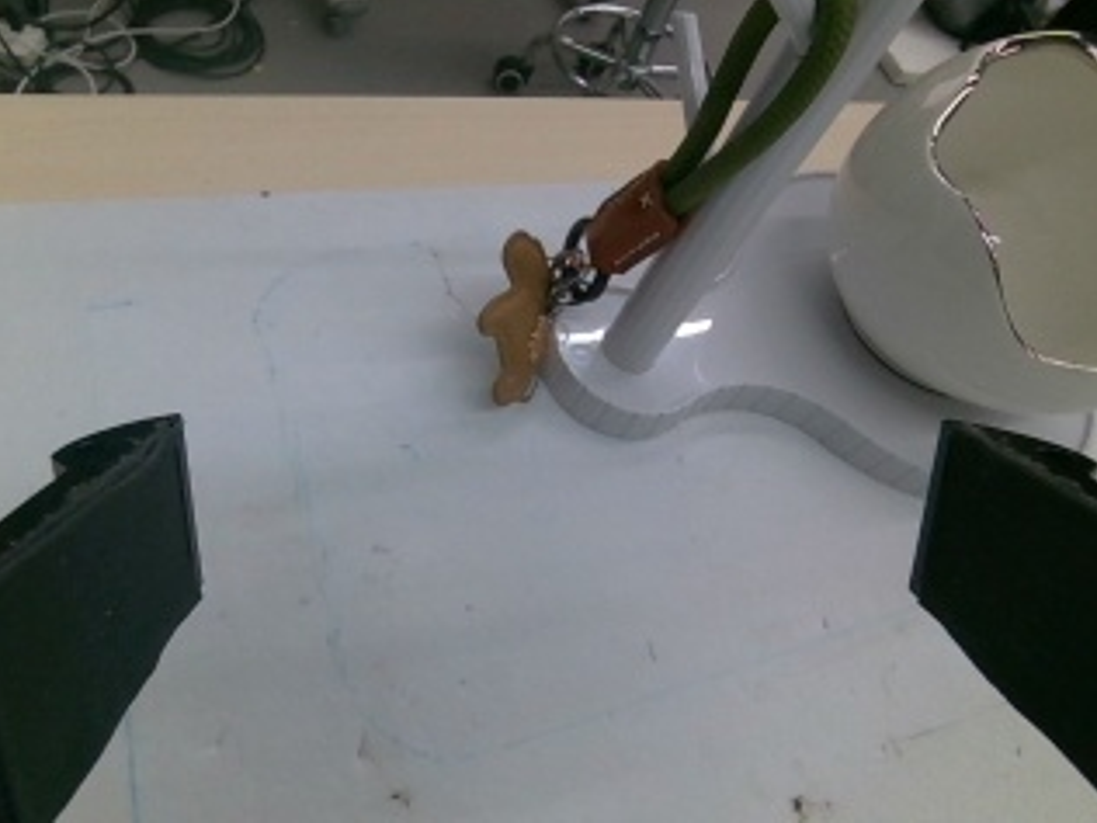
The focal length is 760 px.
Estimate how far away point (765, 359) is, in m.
0.285
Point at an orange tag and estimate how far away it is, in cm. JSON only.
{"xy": [633, 223], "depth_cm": 21.6}
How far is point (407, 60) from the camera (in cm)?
142.9
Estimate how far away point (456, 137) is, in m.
0.360
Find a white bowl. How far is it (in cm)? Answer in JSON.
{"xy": [1022, 203], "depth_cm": 31.2}
